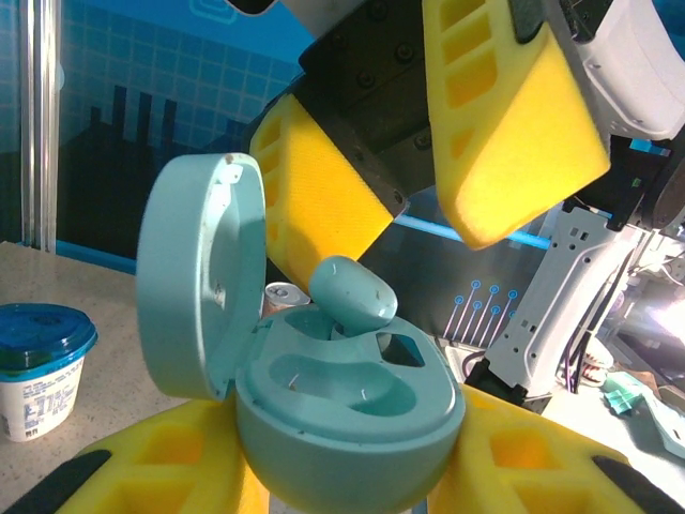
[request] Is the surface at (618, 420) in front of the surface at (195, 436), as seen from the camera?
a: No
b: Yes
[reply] a
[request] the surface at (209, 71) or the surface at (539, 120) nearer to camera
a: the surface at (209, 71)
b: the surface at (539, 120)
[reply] b
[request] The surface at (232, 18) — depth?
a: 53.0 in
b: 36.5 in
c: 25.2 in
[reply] c
